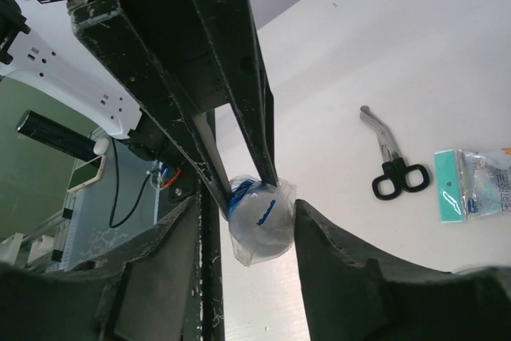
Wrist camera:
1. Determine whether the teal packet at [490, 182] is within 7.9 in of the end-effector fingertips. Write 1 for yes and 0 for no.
0
